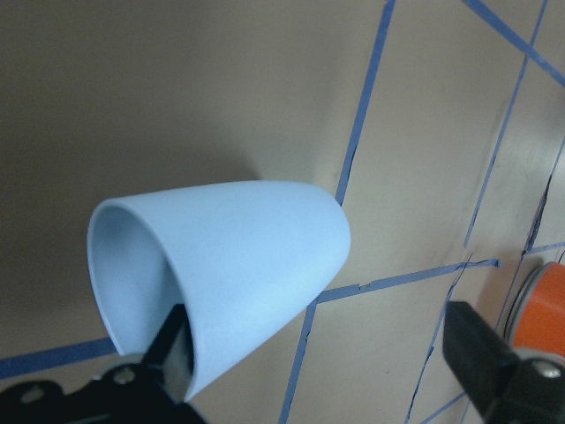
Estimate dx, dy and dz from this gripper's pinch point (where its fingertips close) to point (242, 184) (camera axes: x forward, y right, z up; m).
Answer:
(0.022, -0.032, 0.050)

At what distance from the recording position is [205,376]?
5.41 inches

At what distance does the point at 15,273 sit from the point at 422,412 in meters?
0.537

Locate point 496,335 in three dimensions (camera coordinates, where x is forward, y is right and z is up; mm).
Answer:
(118, 59, -36)

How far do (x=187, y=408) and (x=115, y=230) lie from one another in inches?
4.17

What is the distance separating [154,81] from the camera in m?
0.174

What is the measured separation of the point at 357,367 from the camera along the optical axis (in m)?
0.380

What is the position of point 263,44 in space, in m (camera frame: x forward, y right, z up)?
(0.205, -0.013, 0.082)

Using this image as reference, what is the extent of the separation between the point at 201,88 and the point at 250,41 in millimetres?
35

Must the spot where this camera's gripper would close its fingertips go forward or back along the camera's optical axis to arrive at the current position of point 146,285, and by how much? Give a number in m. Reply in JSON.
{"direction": "forward", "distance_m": 0.021}

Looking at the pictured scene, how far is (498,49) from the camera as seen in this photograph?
1.218 feet

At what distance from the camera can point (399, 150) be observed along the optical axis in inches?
12.42

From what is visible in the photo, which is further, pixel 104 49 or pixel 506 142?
pixel 506 142

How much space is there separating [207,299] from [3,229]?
8.6 cm

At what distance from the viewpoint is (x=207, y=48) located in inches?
7.32

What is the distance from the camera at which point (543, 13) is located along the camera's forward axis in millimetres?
414

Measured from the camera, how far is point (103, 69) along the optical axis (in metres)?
0.160

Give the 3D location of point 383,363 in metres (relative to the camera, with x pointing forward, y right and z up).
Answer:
(0.416, 0.095, -0.155)

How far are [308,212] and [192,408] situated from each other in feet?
0.387

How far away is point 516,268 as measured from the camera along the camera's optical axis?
2.086 feet

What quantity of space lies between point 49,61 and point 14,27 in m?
0.014

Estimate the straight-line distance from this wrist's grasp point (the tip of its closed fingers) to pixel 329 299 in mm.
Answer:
159

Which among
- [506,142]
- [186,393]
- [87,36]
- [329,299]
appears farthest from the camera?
[506,142]

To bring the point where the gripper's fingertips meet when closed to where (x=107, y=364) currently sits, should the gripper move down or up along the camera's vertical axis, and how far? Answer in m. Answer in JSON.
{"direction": "down", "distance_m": 0.037}

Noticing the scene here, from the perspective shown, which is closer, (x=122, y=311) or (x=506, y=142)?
(x=122, y=311)

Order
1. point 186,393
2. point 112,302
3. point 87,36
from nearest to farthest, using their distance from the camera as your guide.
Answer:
point 186,393
point 87,36
point 112,302

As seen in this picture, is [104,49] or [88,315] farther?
[88,315]
